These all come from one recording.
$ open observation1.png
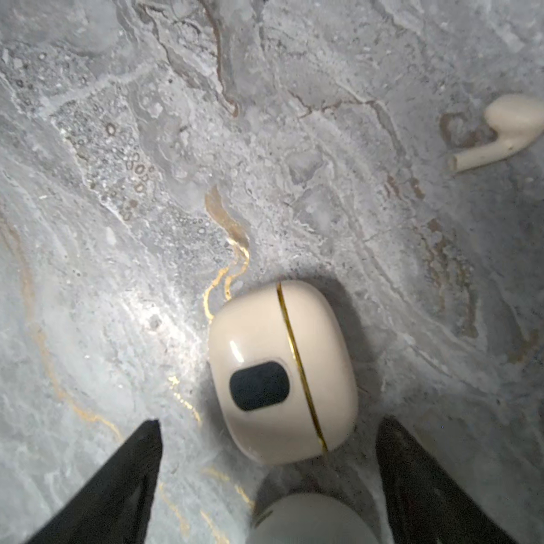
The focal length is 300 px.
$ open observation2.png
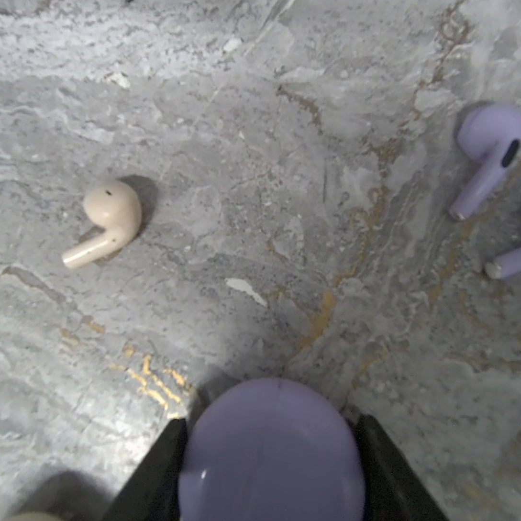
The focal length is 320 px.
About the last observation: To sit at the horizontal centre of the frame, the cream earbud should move right.
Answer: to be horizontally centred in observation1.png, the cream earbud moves left.
